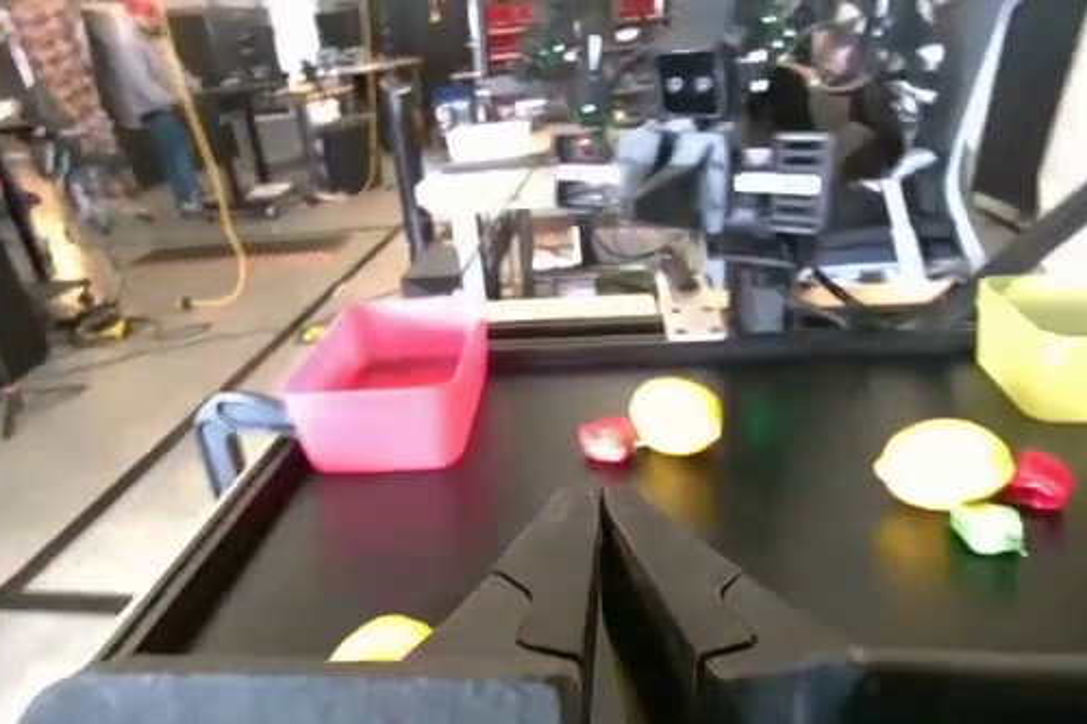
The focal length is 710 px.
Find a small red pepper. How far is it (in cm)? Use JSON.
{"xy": [1038, 490], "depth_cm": 39.5}
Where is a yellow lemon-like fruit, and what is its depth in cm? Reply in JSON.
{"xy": [946, 466], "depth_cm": 39.6}
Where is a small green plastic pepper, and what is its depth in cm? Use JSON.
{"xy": [983, 522], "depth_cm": 37.3}
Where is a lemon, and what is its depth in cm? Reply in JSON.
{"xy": [390, 633], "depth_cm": 30.2}
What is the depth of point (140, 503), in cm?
205.5
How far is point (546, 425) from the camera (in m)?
0.547
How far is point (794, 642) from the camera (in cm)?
6.0
